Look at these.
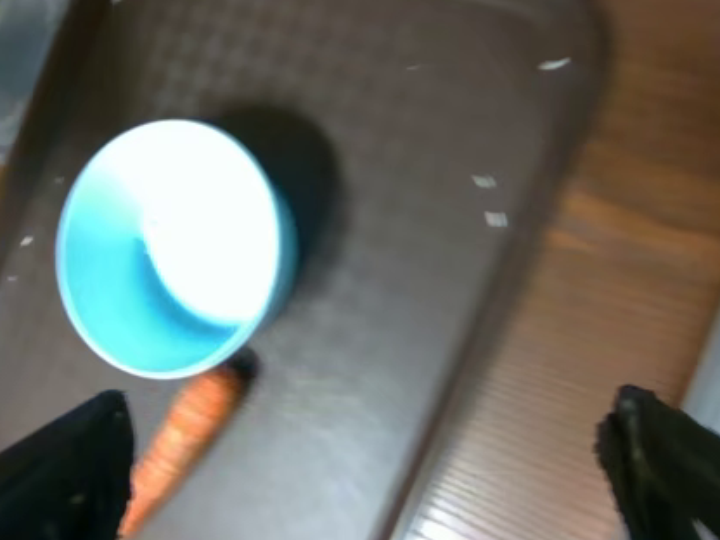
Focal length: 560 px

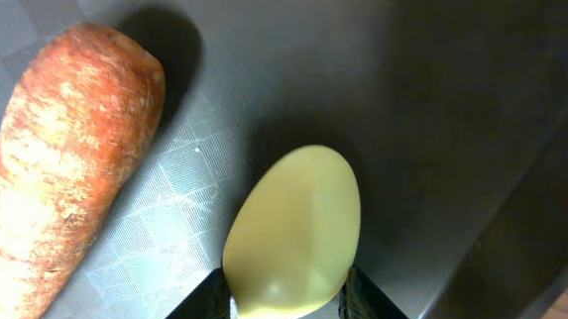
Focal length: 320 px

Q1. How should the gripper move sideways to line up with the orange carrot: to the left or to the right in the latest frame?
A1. Left.

